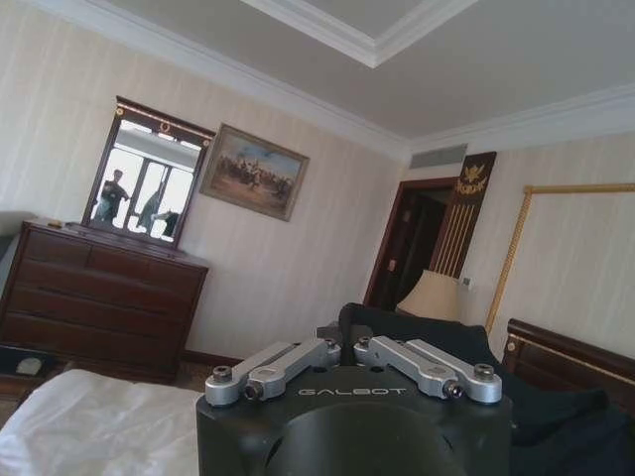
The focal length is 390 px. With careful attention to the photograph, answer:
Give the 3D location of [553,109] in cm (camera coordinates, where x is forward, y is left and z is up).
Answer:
(233.0, -140.4, 80.1)

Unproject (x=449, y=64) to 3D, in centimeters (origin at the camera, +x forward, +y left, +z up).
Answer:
(225.6, -75.9, 103.2)

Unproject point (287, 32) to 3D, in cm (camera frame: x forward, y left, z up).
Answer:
(241.1, 19.6, 130.5)

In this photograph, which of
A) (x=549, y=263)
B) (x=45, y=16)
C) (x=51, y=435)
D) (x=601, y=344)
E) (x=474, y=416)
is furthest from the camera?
(x=45, y=16)

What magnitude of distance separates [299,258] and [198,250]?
85.6 centimetres

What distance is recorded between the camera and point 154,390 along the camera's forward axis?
1.31m

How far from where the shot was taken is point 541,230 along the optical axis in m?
2.19

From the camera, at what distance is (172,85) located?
2.96m

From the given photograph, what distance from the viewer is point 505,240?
7.908 ft

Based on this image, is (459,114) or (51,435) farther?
(459,114)

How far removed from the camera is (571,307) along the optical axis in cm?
191.3

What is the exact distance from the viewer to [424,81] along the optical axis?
253.8 cm

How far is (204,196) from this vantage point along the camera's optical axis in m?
3.14

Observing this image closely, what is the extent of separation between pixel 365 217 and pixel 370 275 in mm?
552

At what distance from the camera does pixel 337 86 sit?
298.5 centimetres

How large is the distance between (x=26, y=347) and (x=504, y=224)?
3077 mm

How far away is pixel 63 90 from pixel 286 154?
1659 millimetres

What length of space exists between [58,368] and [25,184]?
1277mm

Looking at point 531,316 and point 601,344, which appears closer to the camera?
point 601,344

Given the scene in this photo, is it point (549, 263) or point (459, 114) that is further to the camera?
point (459, 114)

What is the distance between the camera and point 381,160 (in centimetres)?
367.0

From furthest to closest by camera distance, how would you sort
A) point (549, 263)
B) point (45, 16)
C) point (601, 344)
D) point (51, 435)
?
1. point (45, 16)
2. point (549, 263)
3. point (601, 344)
4. point (51, 435)

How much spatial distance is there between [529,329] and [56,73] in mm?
3401
